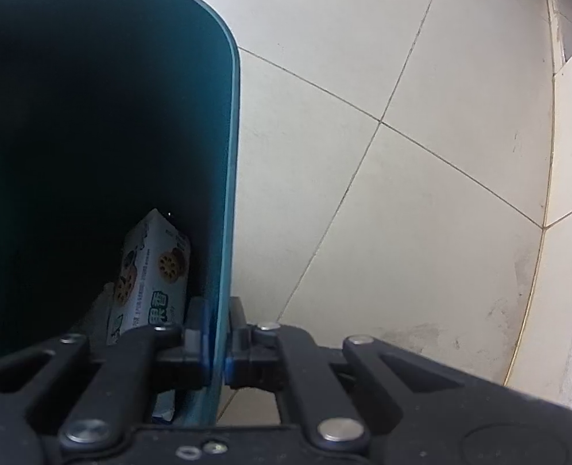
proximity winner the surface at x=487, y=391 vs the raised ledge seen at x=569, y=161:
The surface at x=487, y=391.
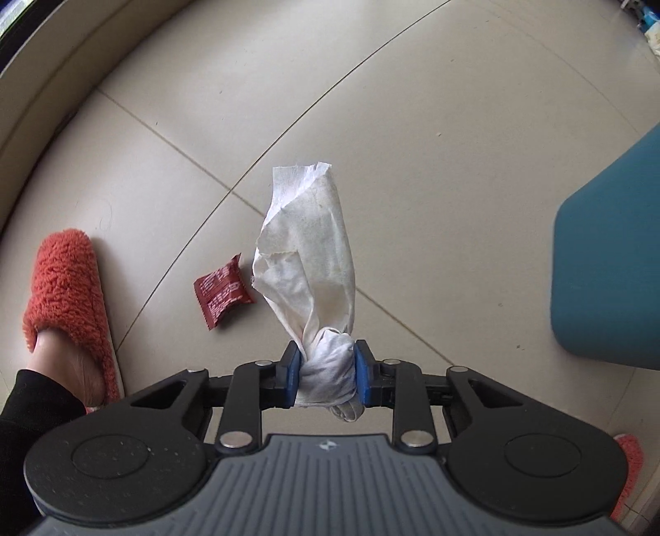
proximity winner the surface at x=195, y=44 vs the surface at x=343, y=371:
The surface at x=343, y=371.
